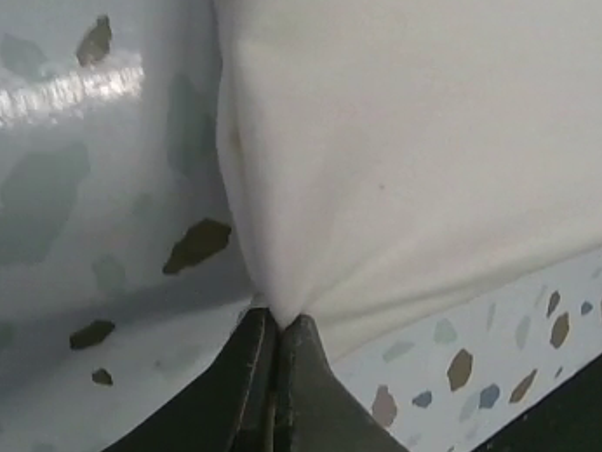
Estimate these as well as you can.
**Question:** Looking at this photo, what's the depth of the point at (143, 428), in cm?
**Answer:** It's roughly 8.5 cm from the lens.

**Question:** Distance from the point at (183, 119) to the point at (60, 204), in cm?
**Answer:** It's about 3.2 cm.

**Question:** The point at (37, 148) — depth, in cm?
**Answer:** The point at (37, 148) sits about 13.2 cm away.

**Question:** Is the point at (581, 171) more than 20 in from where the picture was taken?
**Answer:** no

